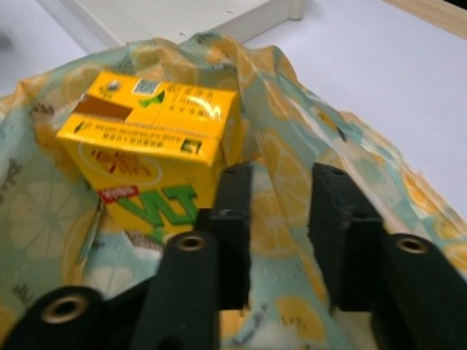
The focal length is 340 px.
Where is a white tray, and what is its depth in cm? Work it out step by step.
Pixel: (128, 10)
Opposite edges: (53, 15), (302, 15)
Size in the image = 302 - 53 = 249 px
Actual size ≈ 27.9 cm
Depth = focal length · actual size / size in the image = 340 · 27.9 / 249 = 38.1 cm
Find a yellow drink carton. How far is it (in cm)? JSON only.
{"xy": [148, 134], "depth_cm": 14.2}
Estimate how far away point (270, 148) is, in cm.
16.5
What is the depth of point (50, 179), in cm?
17.7
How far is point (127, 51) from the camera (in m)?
0.20
